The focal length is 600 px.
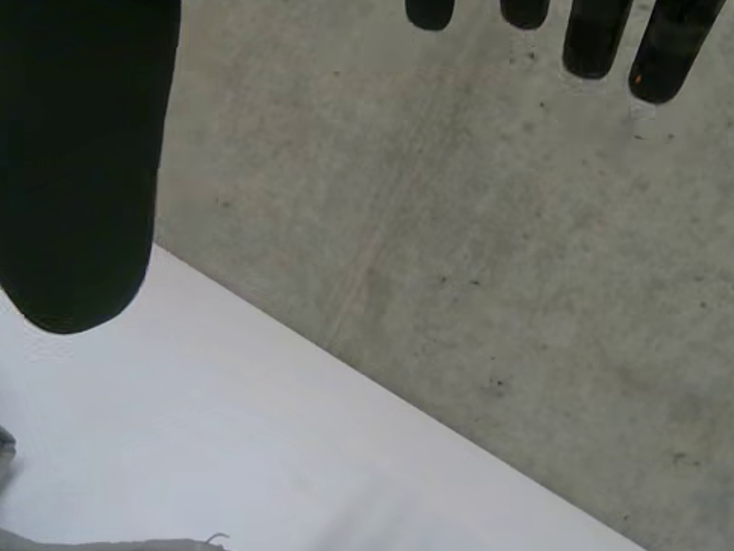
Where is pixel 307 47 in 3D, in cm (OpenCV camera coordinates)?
(-7.5, -28.8, 74.4)

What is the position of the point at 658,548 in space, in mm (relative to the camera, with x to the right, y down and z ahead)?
(314, 293, 637)

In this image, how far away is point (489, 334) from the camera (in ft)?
2.258

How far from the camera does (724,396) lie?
1.970 ft

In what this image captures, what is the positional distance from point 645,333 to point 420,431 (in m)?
0.266

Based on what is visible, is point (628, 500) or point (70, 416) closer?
point (70, 416)

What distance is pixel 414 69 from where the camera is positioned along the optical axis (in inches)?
27.32

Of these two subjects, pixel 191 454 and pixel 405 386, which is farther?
pixel 405 386

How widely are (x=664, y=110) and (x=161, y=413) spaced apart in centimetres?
56.4

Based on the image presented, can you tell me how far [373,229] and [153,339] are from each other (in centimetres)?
27.6

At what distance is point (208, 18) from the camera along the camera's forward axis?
0.794m

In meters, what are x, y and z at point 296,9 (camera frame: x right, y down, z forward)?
(-0.089, -0.337, 0.744)

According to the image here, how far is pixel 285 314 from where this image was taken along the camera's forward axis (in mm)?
787

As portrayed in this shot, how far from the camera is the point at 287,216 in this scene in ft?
2.541

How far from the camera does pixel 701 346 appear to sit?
0.604 m

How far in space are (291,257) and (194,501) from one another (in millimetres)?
396

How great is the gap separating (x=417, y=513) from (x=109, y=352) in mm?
308

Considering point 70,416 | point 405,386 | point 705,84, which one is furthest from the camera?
point 405,386

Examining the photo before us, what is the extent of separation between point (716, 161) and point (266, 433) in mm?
515

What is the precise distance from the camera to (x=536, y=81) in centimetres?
64.3

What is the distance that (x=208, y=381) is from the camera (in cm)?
58.1

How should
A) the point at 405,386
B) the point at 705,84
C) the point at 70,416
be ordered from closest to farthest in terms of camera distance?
the point at 70,416
the point at 705,84
the point at 405,386

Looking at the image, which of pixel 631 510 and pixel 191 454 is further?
pixel 631 510
